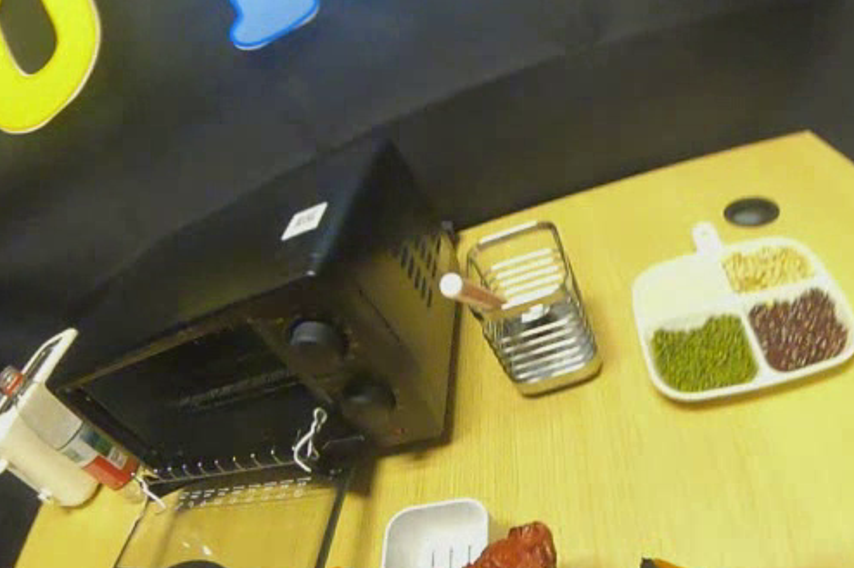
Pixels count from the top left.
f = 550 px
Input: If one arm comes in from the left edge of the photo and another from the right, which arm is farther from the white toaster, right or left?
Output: right
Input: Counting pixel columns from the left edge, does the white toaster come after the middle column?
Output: no
